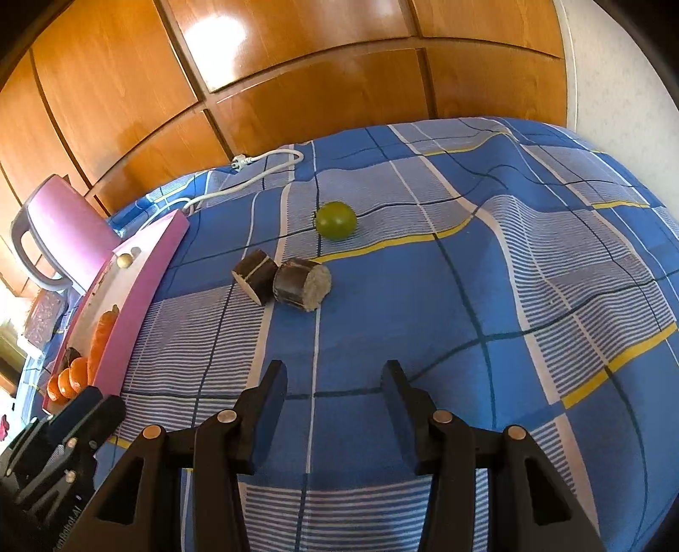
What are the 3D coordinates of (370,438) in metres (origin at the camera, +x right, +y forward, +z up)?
(0.017, 0.105, -0.065)

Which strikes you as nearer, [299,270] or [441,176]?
[299,270]

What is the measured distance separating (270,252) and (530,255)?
211 millimetres

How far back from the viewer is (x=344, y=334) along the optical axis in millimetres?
152

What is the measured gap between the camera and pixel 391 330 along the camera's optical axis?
144mm

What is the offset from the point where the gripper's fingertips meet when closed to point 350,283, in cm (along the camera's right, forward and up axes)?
(1.0, 4.9, 4.5)

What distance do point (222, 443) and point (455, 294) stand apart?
0.137 meters

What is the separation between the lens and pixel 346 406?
122 millimetres

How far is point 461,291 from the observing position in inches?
5.49

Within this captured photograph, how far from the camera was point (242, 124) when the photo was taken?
1.224 feet

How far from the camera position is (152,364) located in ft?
0.579

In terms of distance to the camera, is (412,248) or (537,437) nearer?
(537,437)

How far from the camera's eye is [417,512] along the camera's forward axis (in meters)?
0.077

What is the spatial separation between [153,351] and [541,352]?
282 mm

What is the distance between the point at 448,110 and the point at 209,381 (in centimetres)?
54.0

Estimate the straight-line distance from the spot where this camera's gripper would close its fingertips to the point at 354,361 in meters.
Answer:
0.014

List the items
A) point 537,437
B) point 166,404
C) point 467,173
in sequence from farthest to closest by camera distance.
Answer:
1. point 467,173
2. point 166,404
3. point 537,437

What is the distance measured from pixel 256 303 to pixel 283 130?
36.2 cm

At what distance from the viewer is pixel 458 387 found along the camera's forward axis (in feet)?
0.344

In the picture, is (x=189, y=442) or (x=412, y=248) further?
(x=412, y=248)

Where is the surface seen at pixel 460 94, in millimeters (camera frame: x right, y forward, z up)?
(234, 332, 371)

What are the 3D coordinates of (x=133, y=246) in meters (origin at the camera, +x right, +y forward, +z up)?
(-0.327, 0.328, 0.080)

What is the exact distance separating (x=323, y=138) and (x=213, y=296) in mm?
324

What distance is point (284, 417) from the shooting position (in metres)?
0.126

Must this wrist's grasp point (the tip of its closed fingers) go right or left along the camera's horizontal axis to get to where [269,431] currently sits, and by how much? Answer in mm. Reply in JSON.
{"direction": "left", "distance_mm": 23}

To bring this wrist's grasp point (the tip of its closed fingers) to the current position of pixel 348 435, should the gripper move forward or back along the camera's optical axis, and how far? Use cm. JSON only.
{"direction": "back", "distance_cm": 1.9}

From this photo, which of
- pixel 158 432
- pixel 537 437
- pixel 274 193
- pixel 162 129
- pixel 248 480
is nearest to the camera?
pixel 158 432
